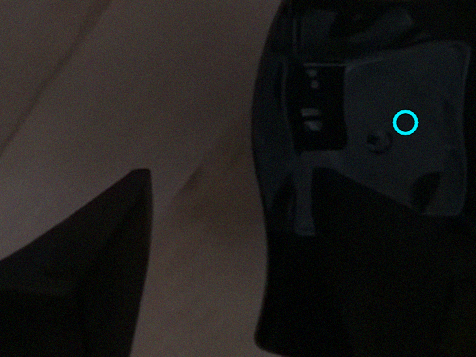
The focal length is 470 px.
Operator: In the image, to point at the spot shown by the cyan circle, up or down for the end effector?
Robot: That's a move up.
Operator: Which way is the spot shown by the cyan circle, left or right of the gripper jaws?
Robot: Pretty sure it's right.
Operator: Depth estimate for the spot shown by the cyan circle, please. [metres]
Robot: The depth is 0.098 m.
